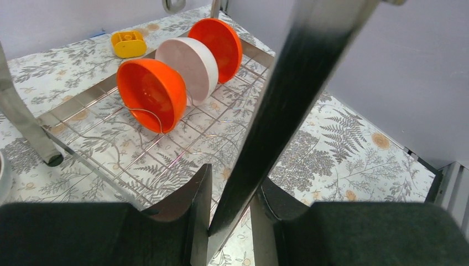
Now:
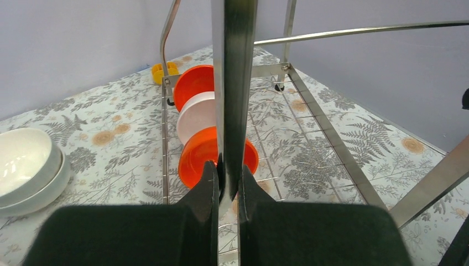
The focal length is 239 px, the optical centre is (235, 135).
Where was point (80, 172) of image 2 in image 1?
[24, 172]
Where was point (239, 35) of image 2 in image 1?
moved
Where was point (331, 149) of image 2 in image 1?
[312, 144]
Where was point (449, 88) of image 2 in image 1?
[416, 90]
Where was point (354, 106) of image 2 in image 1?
[330, 98]
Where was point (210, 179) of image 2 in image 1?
on the gripper
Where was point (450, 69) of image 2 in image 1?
[420, 72]
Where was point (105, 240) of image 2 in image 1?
on the gripper
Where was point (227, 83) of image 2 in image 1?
moved
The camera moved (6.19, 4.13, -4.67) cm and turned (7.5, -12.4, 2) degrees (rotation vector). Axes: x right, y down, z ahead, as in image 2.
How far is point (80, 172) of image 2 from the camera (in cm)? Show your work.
Match in image 1: (24, 172)
Lens distortion: small
Without the rotation = (24, 172) rotated by (-7.5, 12.4, -2) degrees = (100, 203)
Parallax in y = 203 - 172 = 31 px
Pixels from centre = 203 - 135 = 68 px
Depth = (focal length · move down - pixels from centre · move ahead) / parallax = (239 · 4.13 - 68 · (-4.67)) / 31 = (987.07 - (-317.56)) / 31 = 1304.63 / 31 = 42.1 cm
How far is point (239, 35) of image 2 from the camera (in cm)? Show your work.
Match in image 1: it moved, so can't triangulate
Estimated depth ≈ 6.7 cm
